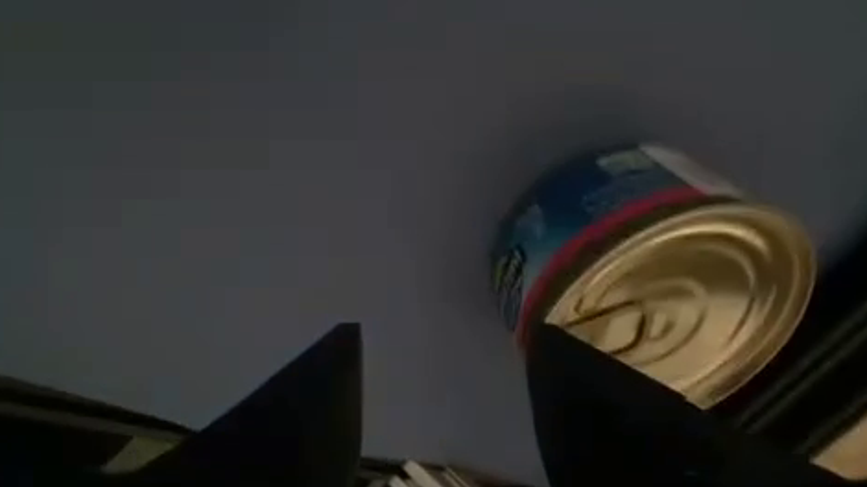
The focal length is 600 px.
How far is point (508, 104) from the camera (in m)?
0.161
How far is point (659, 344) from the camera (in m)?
0.167
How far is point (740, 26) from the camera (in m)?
0.160
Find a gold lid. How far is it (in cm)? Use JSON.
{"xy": [688, 299], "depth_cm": 15.8}
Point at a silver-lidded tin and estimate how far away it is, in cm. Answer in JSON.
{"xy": [642, 261], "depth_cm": 14.7}
